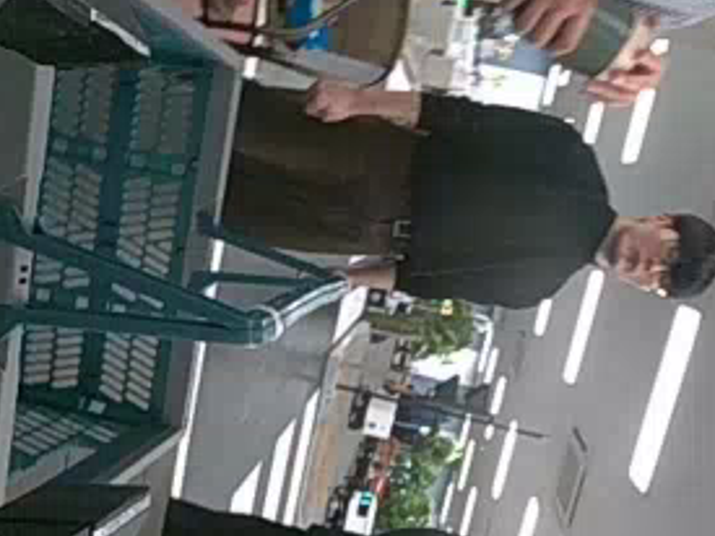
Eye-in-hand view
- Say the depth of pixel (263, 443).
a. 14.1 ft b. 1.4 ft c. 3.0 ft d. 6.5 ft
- a
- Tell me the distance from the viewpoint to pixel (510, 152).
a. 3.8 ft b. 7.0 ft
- a
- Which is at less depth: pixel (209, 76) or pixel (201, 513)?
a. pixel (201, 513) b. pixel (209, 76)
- b
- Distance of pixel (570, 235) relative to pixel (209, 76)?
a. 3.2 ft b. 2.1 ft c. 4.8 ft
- a
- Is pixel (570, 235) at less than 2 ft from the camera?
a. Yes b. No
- b
